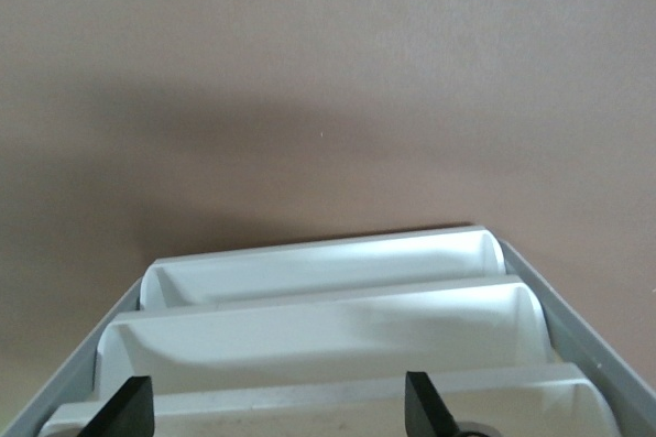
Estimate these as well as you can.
<question>How far should the hand move laterally to line up with the ridged drawer fronts near [326, 339] (m)?</question>
<answer>Something like 0.022m right.</answer>
<question>How much more must the gripper move forward for its fingers to be level with the ridged drawer fronts near [326, 339] (m)?</question>
<answer>Approximately 0.090m.</answer>
